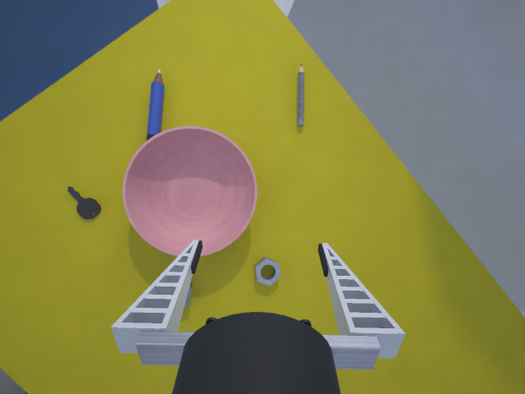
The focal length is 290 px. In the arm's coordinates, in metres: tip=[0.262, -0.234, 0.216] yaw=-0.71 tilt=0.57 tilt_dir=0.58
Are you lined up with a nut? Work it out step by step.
Nut: at (272, 276)
Going straight down, the gripper lands at: (234, 224)
Error right in the image ≈ 0.055 m
Error up in the image ≈ -0.072 m
Image right, in the arm's axes = (cos(yaw), sin(yaw)) = (cos(-0.71), sin(-0.71)) = (0.758, -0.652)
Image up, in the arm's axes = (-sin(yaw), cos(yaw)) = (0.652, 0.758)
Move = error right × image right + error up × image up = 0.055 × (0.758, -0.652) + (-0.072) × (0.652, 0.758) = (-0.005, -0.090) m
New position = tip + move = (0.262, -0.234) + (-0.005, -0.090) = (0.257, -0.324) m
Length of the move = √((-0.005)² + (-0.090)²) = 0.090 m
Lined up (within 0.02 m)? 0.090 ≥ 0.02, so no
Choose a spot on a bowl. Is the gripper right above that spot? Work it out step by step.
Bowl: at (189, 190)
Going straight down, the gripper lands at: (234, 224)
Error right in the image ≈ -0.058 m
Error up in the image ≈ 0.043 m
Image right, in the arm's axes = (cos(yaw), sin(yaw)) = (cos(-0.71), sin(-0.71)) = (0.758, -0.652)
Image up, in the arm's axes = (-sin(yaw), cos(yaw)) = (0.652, 0.758)
Move = error right × image right + error up × image up = -0.058 × (0.758, -0.652) + 0.043 × (0.652, 0.758) = (-0.016, 0.070) m
New position = tip + move = (0.262, -0.234) + (-0.016, 0.070) = (0.246, -0.164) m
Length of the move = √((-0.016)² + 0.070²) = 0.072 m
Lined up (within 0.02 m)? 0.072 ≥ 0.02, so no
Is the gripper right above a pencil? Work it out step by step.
Pencil: at (300, 98)
Going straight down, the gripper lands at: (234, 224)
Error right in the image ≈ 0.091 m
Error up in the image ≈ 0.177 m
Image right, in the arm's axes = (cos(yaw), sin(yaw)) = (cos(-0.71), sin(-0.71)) = (0.758, -0.652)
Image up, in the arm's axes = (-sin(yaw), cos(yaw)) = (0.652, 0.758)
Move = error right × image right + error up × image up = 0.091 × (0.758, -0.652) + 0.177 × (0.652, 0.758) = (0.184, 0.075) m
New position = tip + move = (0.262, -0.234) + (0.184, 0.075) = (0.446, -0.159) m
Length of the move = √(0.184² + 0.075²) = 0.199 m
Lined up (within 0.02 m)? 0.199 ≥ 0.02, so no
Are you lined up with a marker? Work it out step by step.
Marker: at (155, 106)
Going straight down, the gripper lands at: (234, 224)
Error right in the image ≈ -0.102 m
Error up in the image ≈ 0.147 m
Image right, in the arm's axes = (cos(yaw), sin(yaw)) = (cos(-0.71), sin(-0.71)) = (0.758, -0.652)
Image up, in the arm's axes = (-sin(yaw), cos(yaw)) = (0.652, 0.758)
Move = error right × image right + error up × image up = -0.102 × (0.758, -0.652) + 0.147 × (0.652, 0.758) = (0.019, 0.178) m
New position = tip + move = (0.262, -0.234) + (0.019, 0.178) = (0.281, -0.056) m
Length of the move = √(0.019² + 0.178²) = 0.179 m
Lined up (within 0.02 m)? 0.179 ≥ 0.02, so no
